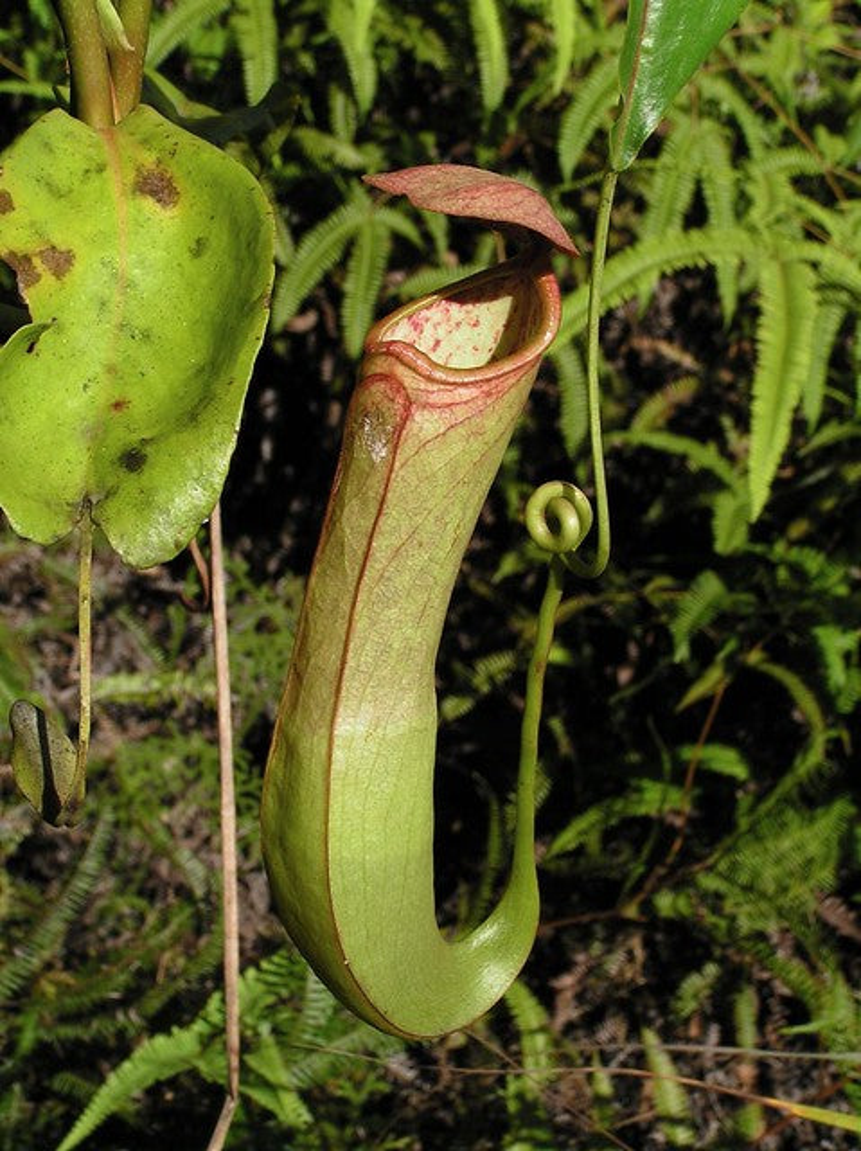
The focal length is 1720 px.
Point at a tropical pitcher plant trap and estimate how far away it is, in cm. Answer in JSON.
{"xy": [392, 633], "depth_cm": 31.1}
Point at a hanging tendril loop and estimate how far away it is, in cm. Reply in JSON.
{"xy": [561, 524], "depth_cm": 31.9}
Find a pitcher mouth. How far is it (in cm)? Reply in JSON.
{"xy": [477, 322], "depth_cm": 35.1}
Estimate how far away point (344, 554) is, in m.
0.306
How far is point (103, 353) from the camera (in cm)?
28.0
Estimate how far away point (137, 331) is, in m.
0.280
